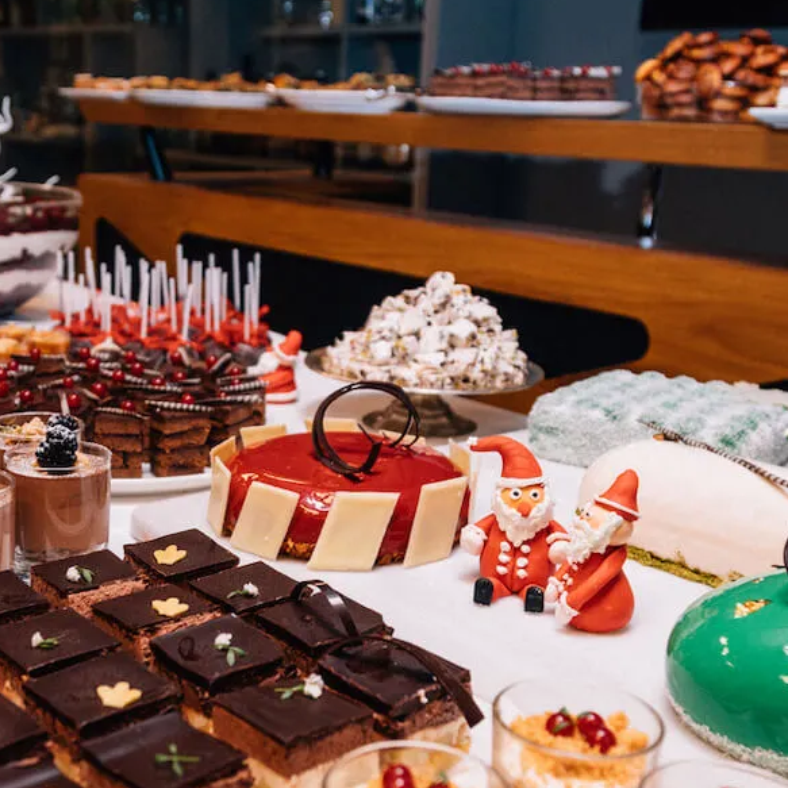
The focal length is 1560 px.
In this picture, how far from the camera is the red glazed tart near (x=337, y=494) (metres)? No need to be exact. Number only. 1.2
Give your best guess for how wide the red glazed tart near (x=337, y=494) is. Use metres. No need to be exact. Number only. 0.2
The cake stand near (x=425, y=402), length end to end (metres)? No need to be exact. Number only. 0.2
